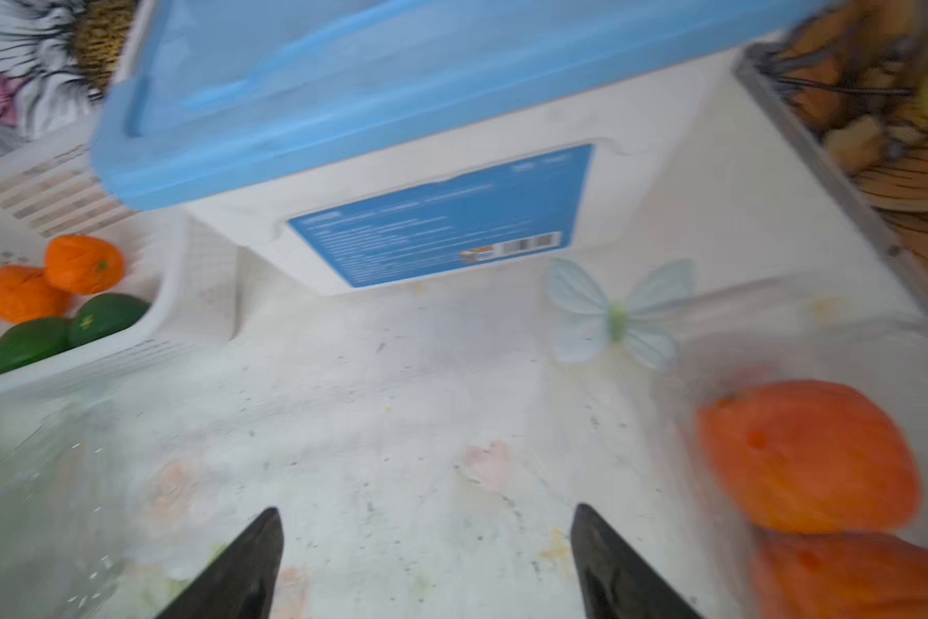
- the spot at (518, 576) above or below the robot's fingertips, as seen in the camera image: Below
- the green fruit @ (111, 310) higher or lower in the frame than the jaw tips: Higher
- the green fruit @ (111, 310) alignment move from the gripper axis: Left by 12 inches, down by 2 inches
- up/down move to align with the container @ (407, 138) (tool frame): Up by 3 inches
